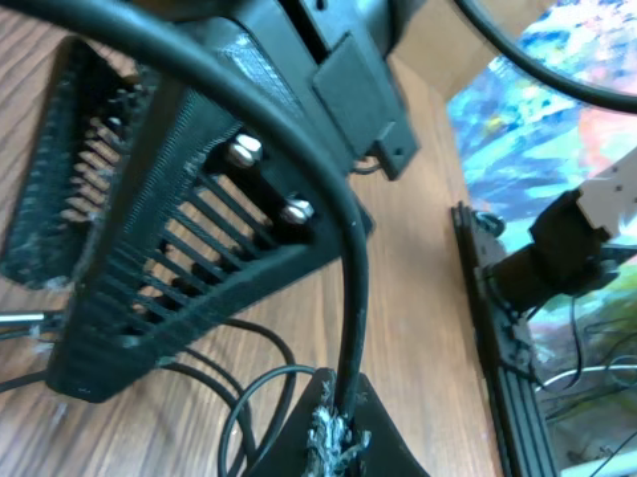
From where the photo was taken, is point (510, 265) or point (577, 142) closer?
point (510, 265)

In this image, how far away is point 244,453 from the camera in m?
0.240

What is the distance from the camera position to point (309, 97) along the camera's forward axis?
97mm

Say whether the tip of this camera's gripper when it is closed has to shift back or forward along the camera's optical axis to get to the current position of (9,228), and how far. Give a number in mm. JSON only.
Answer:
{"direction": "forward", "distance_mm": 41}

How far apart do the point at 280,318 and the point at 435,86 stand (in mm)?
745

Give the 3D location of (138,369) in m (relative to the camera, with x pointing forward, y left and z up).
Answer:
(0.105, 0.043, -0.031)

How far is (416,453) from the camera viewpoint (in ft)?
1.031

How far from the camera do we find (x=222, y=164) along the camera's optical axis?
10.1cm

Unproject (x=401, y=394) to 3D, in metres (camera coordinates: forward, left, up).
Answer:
(0.340, -0.067, -0.125)

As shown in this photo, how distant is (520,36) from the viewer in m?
0.811

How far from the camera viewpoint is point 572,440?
1535 millimetres

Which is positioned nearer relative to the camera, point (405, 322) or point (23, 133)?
point (23, 133)

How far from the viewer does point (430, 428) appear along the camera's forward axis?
337mm

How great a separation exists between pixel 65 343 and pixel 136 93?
91 millimetres

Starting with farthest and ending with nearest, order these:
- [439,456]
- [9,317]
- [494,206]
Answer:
[494,206] > [439,456] > [9,317]

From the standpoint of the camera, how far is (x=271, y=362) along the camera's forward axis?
288 mm

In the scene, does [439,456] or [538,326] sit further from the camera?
[538,326]

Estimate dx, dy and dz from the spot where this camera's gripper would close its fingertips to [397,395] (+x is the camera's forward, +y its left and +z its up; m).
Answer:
(0.242, -0.057, -0.091)

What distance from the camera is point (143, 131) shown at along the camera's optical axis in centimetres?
8.5

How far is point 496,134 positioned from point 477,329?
0.656m

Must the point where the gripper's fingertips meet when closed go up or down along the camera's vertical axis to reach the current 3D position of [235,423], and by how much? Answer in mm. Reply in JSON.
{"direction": "down", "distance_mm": 72}

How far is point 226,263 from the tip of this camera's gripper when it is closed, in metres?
0.042

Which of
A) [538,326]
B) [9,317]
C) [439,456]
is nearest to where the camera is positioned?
[9,317]

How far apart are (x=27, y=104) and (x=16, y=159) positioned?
0.049m

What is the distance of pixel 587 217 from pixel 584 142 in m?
0.716

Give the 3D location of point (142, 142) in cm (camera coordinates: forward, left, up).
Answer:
(8.5, 3.4, 1.8)

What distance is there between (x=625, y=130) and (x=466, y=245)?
0.683m
